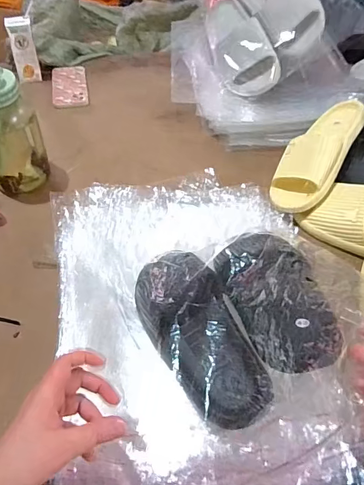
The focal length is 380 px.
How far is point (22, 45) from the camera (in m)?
0.88
